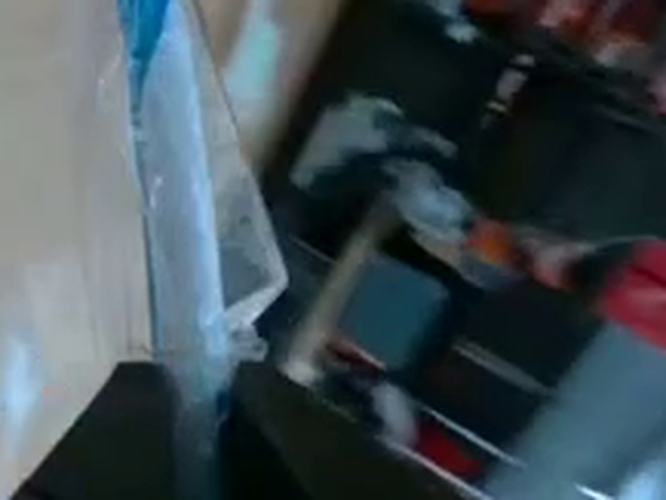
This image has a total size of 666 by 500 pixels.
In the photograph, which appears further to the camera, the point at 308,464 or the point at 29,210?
the point at 29,210

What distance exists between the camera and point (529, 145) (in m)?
0.527

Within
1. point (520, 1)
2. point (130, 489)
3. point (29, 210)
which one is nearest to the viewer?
point (130, 489)

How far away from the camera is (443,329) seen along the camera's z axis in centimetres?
224.7

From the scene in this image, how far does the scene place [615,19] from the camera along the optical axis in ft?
6.860

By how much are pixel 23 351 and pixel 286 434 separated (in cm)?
30.5

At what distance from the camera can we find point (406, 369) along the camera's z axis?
228.9 centimetres

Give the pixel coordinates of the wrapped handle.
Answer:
(164,320)

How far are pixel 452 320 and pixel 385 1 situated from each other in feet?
5.745

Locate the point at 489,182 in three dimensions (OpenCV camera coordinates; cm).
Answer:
(7.6, -3.4, 53.8)

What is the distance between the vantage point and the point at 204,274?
102mm

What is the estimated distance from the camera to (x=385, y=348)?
228.7 centimetres

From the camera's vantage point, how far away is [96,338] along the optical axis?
0.451 meters

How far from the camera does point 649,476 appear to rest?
4.417m

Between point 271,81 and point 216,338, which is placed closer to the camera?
point 216,338

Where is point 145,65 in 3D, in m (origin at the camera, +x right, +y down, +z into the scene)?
(-0.021, -0.021, 0.111)

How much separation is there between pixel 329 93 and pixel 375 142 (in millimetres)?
38

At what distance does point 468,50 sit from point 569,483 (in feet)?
13.669
